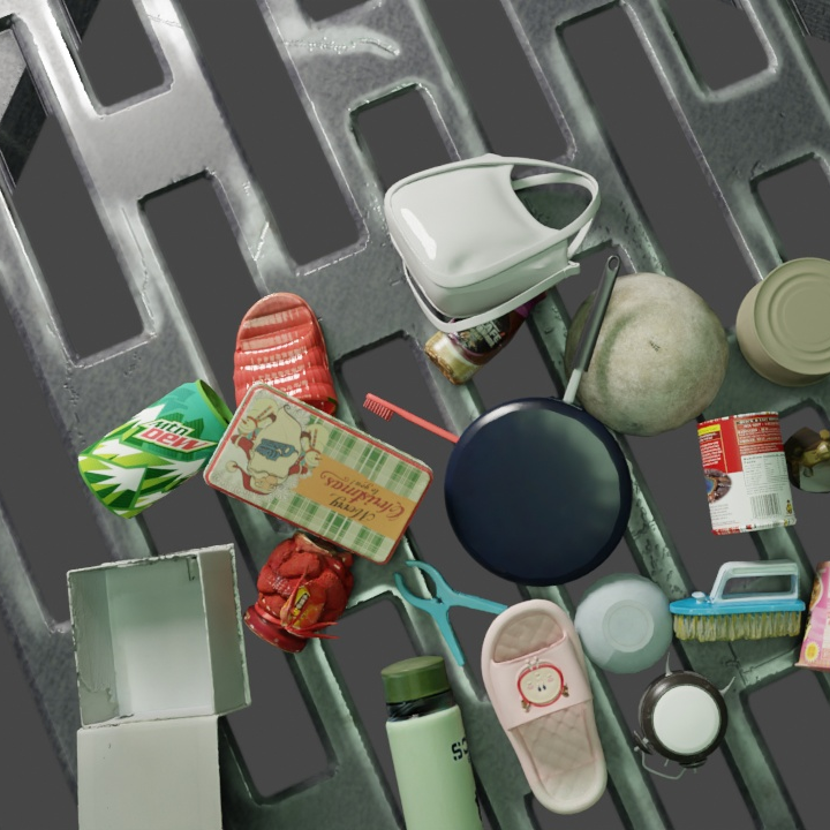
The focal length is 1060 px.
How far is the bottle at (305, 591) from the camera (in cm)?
106.6
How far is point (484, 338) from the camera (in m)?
1.09
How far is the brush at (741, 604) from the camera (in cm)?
109.7
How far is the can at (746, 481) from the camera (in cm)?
109.9
